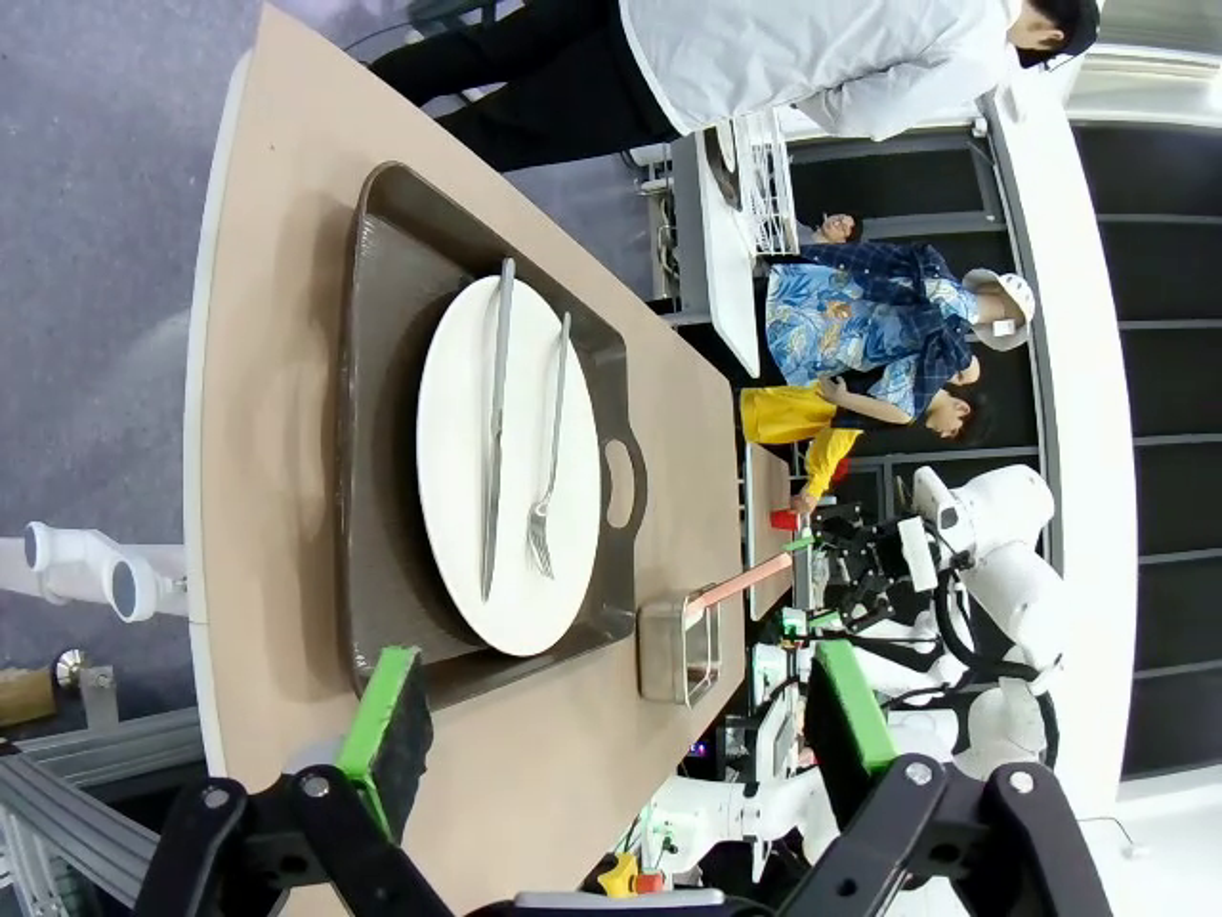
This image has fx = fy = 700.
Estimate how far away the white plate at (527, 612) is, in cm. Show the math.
Physical span ~ 19.8 cm
Edges: (508, 352), (508, 652)
Apparent span = 652 - 352 = 300 px
Depth = focal length * physical span / apparent span = 700 * 19.8 / 300 = 46.2 cm
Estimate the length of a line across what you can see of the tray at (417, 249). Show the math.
Physical span ~ 28.6 cm
Edges: (489, 230), (494, 689)
Apparent span = sqrt((494 - 489)**2 + (689 - 230)**2) = 459 px
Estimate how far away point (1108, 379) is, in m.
3.700
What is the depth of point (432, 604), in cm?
39.2
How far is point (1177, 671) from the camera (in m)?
3.404
